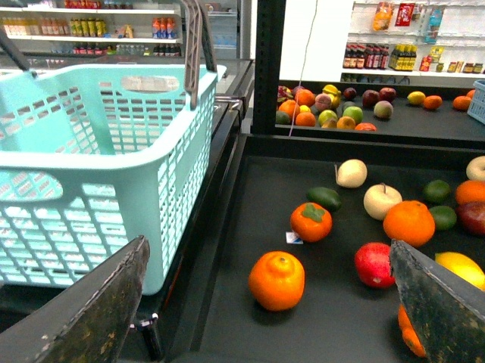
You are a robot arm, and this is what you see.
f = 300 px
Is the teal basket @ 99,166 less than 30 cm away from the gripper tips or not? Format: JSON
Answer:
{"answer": true}
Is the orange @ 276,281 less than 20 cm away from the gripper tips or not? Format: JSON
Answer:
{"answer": false}
